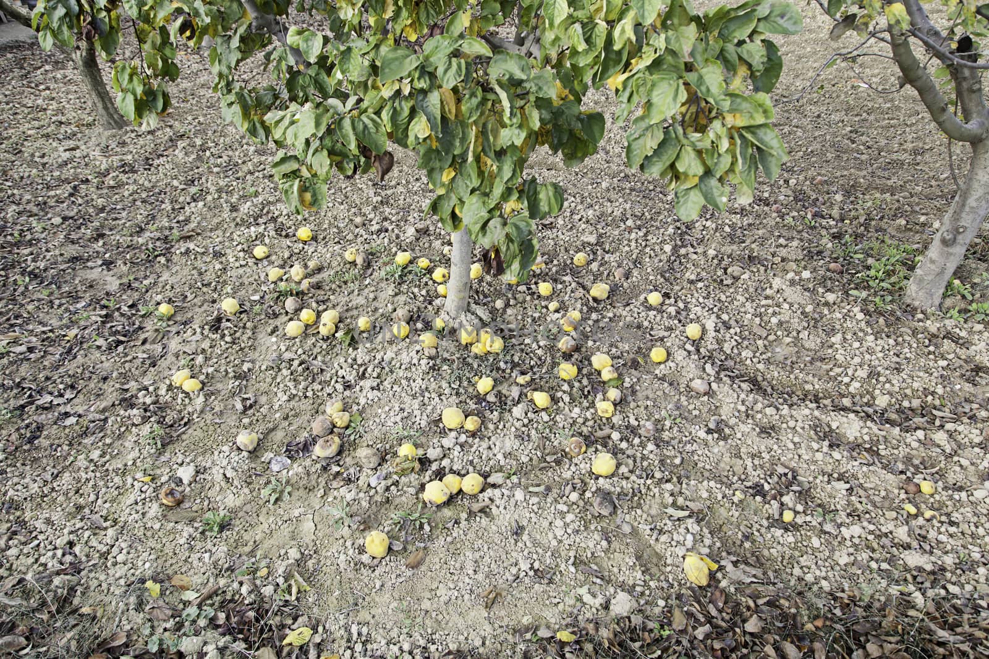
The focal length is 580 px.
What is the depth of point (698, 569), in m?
2.596
